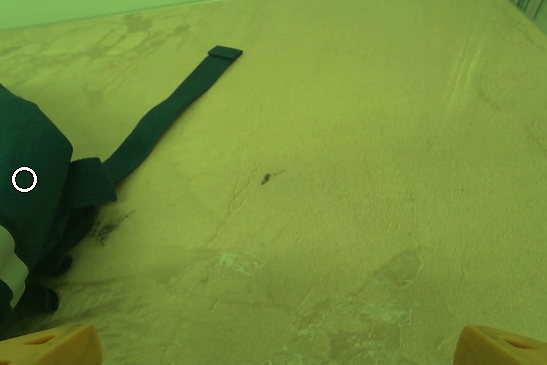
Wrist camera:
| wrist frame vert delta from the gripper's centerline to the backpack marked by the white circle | up: 0.9 in |
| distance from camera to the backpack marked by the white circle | 5.7 in |
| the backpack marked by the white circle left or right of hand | left |
